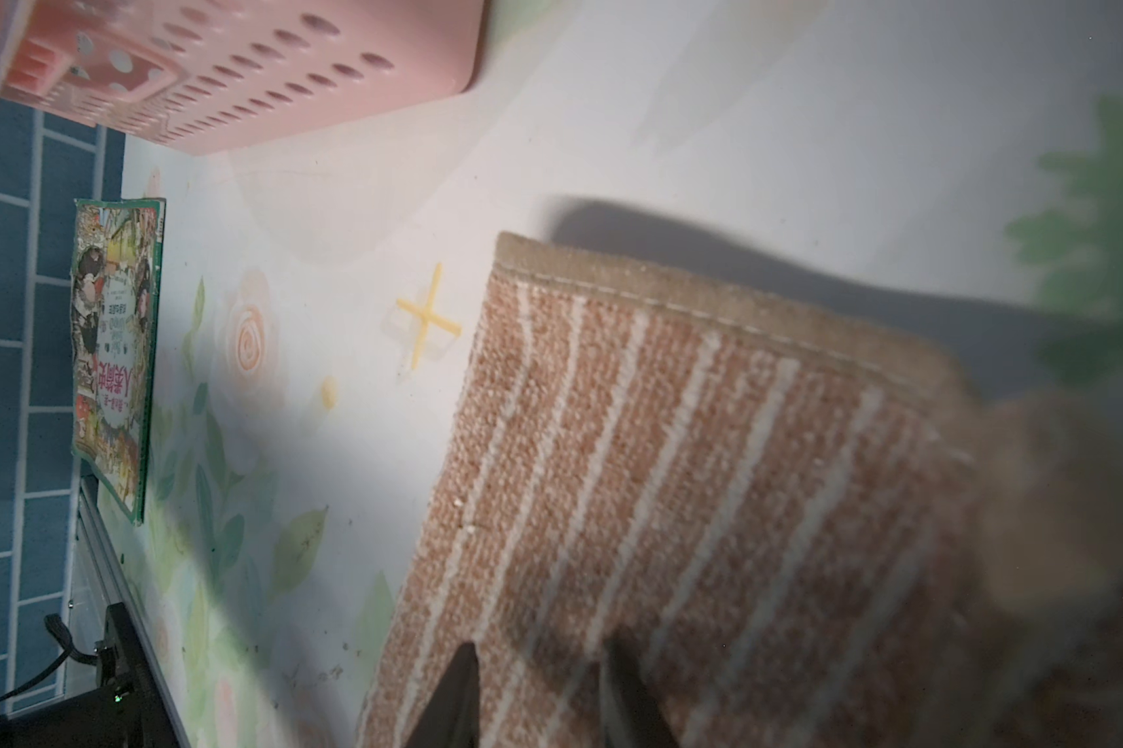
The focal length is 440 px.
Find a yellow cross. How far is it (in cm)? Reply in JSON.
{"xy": [413, 308], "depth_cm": 14.5}
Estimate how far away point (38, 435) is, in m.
0.459
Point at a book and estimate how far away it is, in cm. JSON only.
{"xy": [117, 263], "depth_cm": 37.7}
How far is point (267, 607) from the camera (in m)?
0.211
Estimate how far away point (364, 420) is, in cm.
16.2
